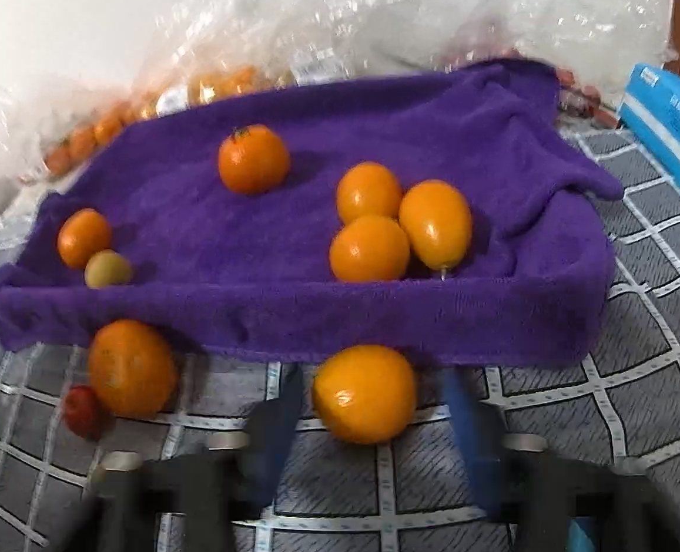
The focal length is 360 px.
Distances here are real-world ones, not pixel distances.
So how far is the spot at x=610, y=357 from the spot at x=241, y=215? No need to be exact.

20 cm

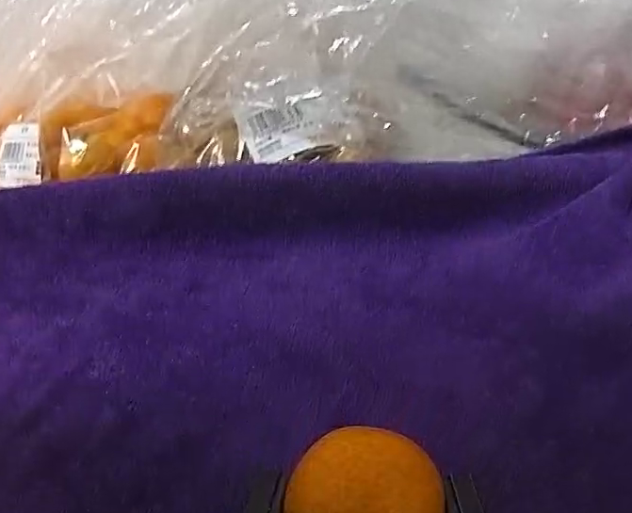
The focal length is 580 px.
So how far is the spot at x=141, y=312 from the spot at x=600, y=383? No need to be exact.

16 cm

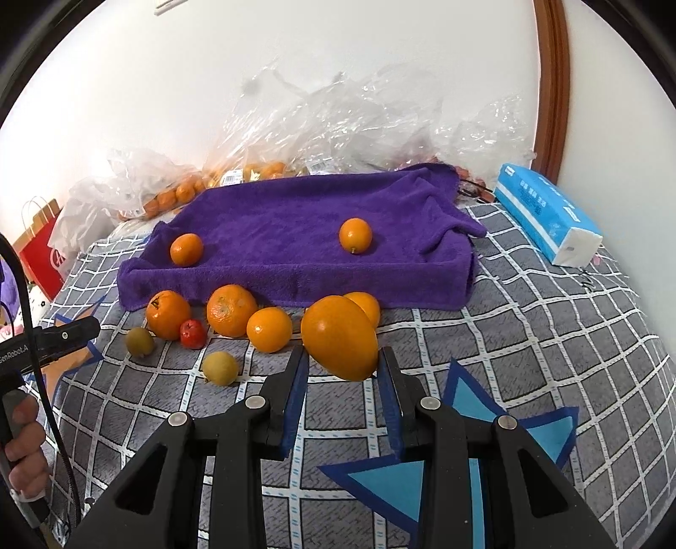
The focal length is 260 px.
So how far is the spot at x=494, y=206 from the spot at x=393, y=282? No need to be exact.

23 cm

